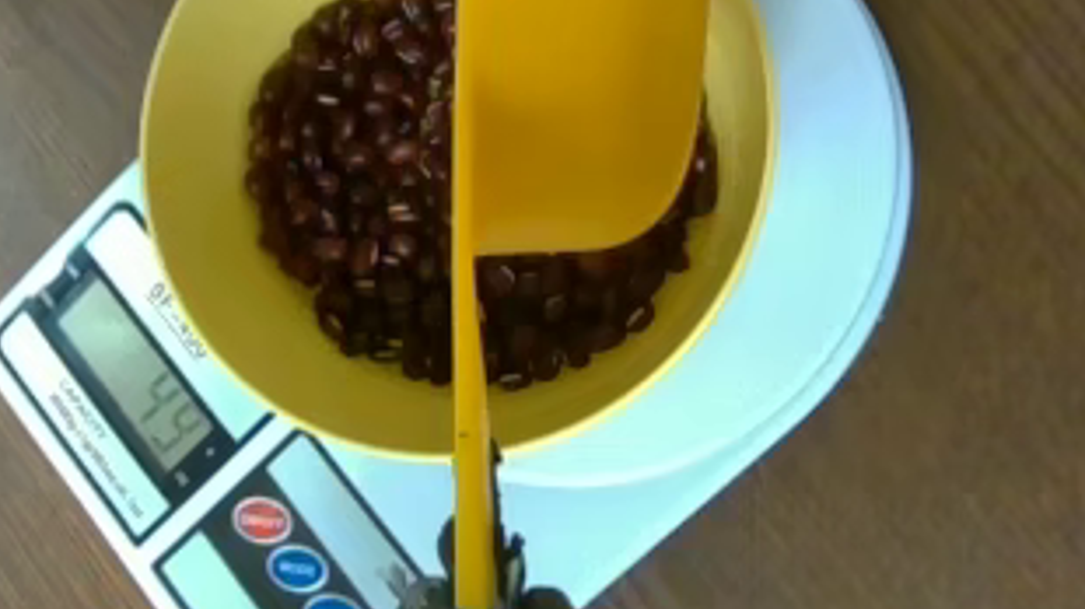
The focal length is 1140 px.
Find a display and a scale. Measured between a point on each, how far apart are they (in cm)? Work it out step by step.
Display: at (159, 407), depth ≈ 28.2 cm
Scale: at (271, 526), depth ≈ 27.2 cm
Gap in the image plane ≈ 4.0 cm
Depth gap = 28.2 − 27.2 = 1.0 cm
Total distance = √(gap in the image plane² + depth gap²) = √(4.0² + 1.0²) = 4.1 cm
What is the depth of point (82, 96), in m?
0.317
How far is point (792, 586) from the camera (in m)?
0.266
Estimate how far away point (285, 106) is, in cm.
24.2
